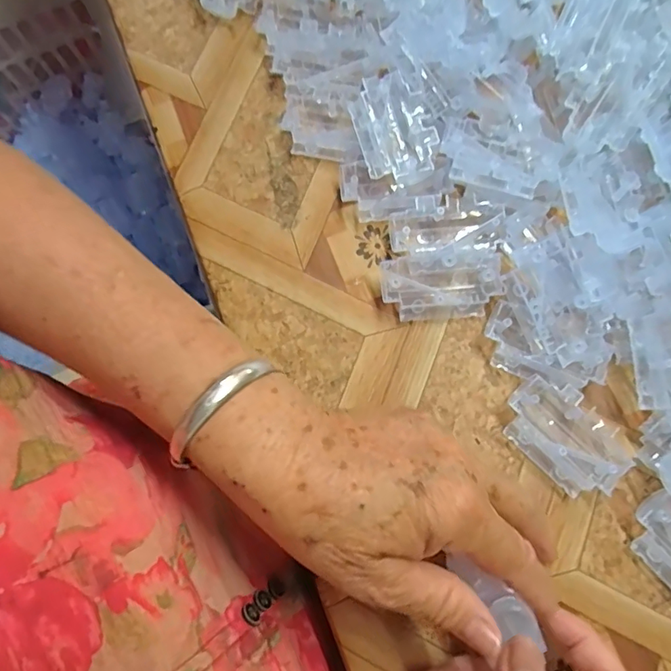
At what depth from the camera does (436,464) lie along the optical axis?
0.209 meters

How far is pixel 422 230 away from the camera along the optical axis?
1.032 ft

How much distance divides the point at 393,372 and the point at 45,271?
0.187m

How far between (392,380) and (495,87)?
7.55 inches

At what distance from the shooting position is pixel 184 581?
22.8cm

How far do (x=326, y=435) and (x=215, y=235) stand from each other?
172mm

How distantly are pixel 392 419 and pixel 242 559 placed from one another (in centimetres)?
12.5

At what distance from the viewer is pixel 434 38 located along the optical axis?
0.310 meters

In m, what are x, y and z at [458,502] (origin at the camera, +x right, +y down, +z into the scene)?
(0.049, 0.066, 0.199)

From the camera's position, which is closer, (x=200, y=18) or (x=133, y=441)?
(x=133, y=441)

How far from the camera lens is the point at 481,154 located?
30.0 centimetres

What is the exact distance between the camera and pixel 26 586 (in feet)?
0.597

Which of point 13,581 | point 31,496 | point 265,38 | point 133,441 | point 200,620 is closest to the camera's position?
point 13,581

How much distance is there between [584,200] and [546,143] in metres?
0.041

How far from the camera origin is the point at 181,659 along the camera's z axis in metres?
0.206

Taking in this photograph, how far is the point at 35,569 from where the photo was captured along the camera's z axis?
0.188 m

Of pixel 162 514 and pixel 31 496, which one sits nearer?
pixel 31 496

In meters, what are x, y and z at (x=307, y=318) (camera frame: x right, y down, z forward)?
(-0.017, -0.010, 0.308)

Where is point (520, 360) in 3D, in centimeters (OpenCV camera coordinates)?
(10.7, 1.5, 29.0)

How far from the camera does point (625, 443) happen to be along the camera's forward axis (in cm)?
28.6

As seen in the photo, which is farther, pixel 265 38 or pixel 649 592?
pixel 265 38

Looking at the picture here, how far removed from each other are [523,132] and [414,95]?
0.230ft

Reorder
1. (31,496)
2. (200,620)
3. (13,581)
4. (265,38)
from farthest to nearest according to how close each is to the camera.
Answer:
(265,38) → (200,620) → (31,496) → (13,581)
